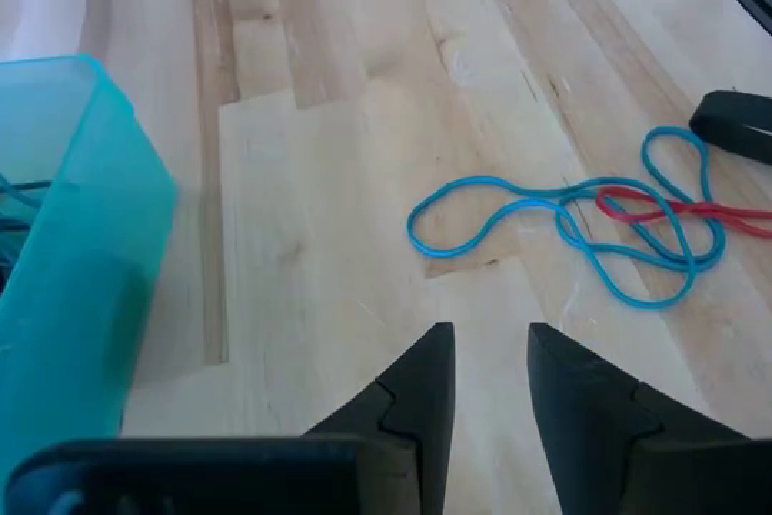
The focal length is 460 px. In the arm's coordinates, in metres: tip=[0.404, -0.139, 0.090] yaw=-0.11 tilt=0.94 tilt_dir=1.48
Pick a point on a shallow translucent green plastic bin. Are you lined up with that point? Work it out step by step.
Shallow translucent green plastic bin: pixel (105, 236)
Going straight down, the gripper lands at: (485, 426)
Error right in the picture ≈ -0.146 m
Error up in the picture ≈ 0.062 m
Picture right, in the arm's axes = (cos(yaw), sin(yaw)) = (cos(-0.11), sin(-0.11)) = (0.994, -0.110)
Picture up, in the arm's axes = (-sin(yaw), cos(yaw)) = (0.110, 0.994)
Move = error right × picture right + error up × picture up = -0.146 × (0.994, -0.110) + 0.062 × (0.110, 0.994) = (-0.138, 0.078) m
Target = tip + move = (0.404, -0.139) + (-0.138, 0.078) = (0.266, -0.061) m
Length of the move = √((-0.138)² + 0.078²) = 0.159 m
Lined up (within 0.02 m)? 0.159 ≥ 0.02, so no
